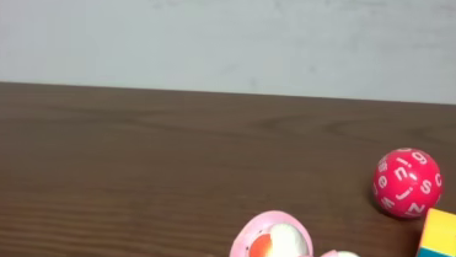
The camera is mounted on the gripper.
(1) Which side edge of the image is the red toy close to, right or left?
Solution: Right
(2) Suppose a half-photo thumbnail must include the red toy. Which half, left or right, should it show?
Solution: Right
